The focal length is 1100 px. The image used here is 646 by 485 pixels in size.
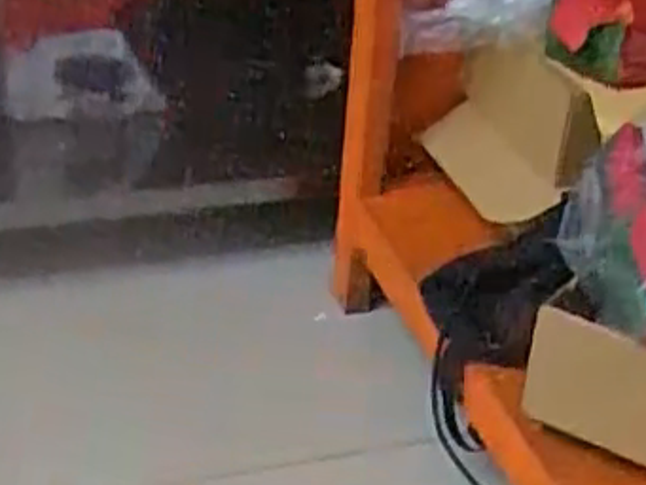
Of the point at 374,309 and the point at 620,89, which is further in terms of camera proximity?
the point at 374,309

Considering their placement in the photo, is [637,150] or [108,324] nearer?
[637,150]

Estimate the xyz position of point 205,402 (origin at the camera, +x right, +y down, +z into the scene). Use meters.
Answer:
(-0.139, 0.192, 1.357)

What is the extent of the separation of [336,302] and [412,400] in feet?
0.488

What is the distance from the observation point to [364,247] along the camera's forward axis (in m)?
1.258

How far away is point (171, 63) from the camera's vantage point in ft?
4.266

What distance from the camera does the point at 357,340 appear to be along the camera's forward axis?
128.7cm

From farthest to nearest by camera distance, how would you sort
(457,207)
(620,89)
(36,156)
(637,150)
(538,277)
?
1. (36,156)
2. (457,207)
3. (620,89)
4. (538,277)
5. (637,150)

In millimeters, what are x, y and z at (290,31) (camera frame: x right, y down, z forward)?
(-32, -213, 1119)

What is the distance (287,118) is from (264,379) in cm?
31.8

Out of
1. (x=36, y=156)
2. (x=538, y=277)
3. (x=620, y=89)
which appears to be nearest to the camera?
(x=538, y=277)

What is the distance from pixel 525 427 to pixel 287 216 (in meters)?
0.515

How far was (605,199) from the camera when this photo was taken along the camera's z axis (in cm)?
86.0

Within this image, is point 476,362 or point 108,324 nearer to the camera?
point 476,362

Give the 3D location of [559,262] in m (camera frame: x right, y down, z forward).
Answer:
(0.194, 0.016, 0.892)

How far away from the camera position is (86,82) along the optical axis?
1375 millimetres

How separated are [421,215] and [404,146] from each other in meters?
0.092

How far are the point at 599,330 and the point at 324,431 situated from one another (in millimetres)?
582

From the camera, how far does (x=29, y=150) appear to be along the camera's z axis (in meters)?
1.305

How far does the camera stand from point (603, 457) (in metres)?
0.839

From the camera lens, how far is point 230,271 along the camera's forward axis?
137.7 cm

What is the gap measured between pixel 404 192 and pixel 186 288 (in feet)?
1.075

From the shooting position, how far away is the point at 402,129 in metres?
1.273
